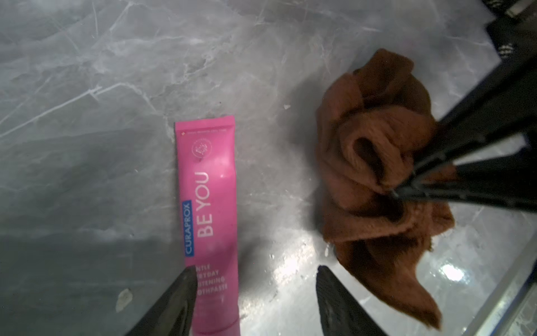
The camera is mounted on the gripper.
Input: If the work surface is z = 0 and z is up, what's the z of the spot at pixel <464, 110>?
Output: Its height is 8.5 cm.
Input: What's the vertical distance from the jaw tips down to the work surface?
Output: I'd estimate 4.6 cm.
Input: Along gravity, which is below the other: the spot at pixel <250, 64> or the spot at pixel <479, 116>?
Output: The spot at pixel <250, 64> is lower.
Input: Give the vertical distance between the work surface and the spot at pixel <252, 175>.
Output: Its height is 0.0 cm.
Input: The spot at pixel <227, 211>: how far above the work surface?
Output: It's 1.8 cm up.
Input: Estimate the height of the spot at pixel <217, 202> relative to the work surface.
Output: It's 2.0 cm up.
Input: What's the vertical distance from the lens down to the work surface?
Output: It's 14.7 cm up.
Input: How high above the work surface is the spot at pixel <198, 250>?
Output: It's 2.1 cm up.
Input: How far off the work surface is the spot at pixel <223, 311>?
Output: Its height is 1.7 cm.
